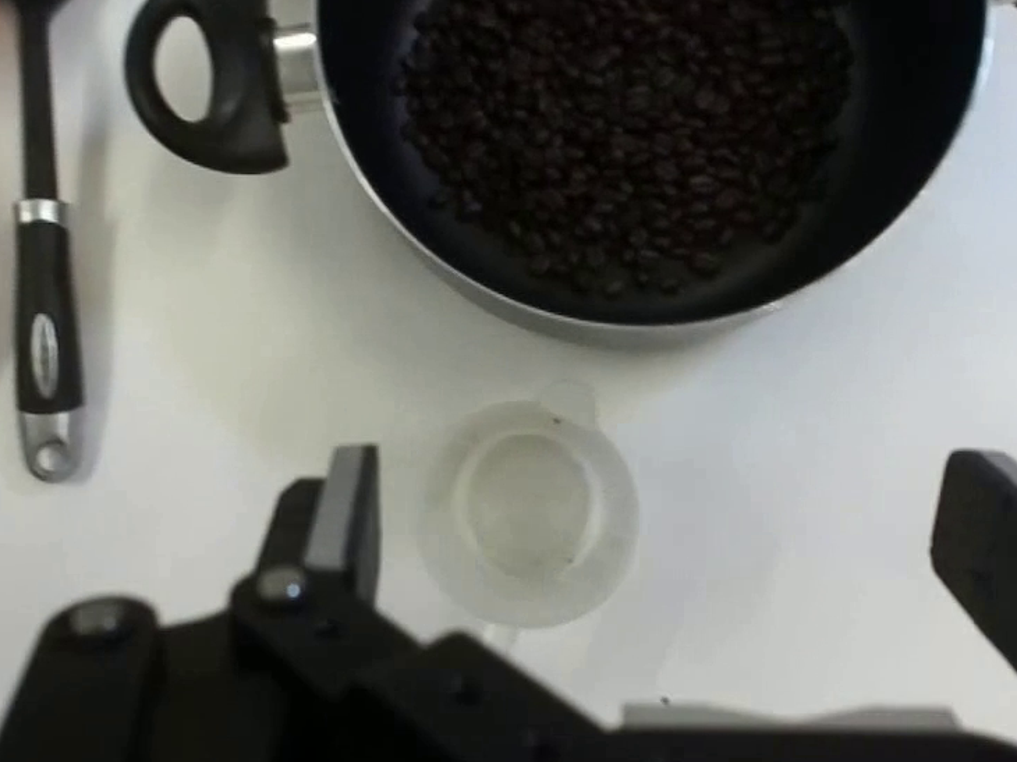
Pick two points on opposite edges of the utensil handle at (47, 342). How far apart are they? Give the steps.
Actual size ~ 13.1 cm
Endpoints: (42, 199), (53, 481)
Apparent size = sqrt((53 - 42)**2 + (481 - 199)**2) = 282 px
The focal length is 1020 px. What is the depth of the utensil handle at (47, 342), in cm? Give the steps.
Distance = focal length * actual size / apparent size = 1020 * 13.1 / 282 = 47.4 cm
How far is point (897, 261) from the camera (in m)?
0.465
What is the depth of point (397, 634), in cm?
10.7
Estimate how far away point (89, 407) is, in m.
0.492
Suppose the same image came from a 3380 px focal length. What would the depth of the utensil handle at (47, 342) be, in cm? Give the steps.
Distance = focal length * actual size / apparent size = 3380 * 13.1 / 282 = 157.0 cm
